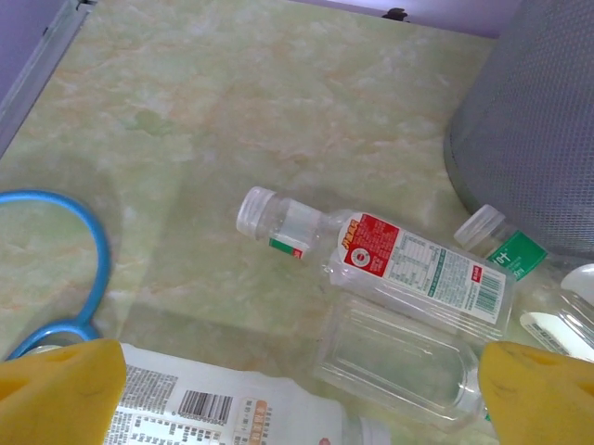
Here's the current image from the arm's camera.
For the shortest reach from an image edge to the bottle located at (446, 287), should the arm enter from the left or right edge?
Options: left | right
Answer:
right
If the image centre were the origin and the x-axis pointed right, would the bottle located at (446, 287)'s x value be positive or negative?
Options: negative | positive
Answer:
positive
